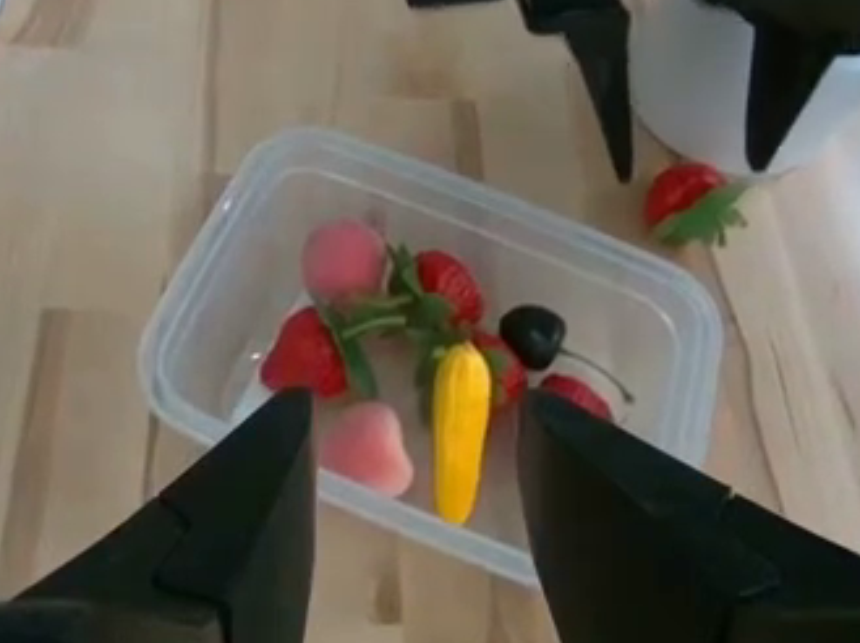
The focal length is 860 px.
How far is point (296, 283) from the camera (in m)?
0.33
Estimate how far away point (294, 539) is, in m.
0.08
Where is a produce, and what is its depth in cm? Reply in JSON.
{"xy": [364, 453], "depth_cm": 28.6}
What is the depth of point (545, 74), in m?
0.41
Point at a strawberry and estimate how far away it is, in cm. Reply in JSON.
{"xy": [688, 194], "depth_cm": 35.0}
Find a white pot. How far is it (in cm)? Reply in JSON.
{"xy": [688, 37], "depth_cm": 36.1}
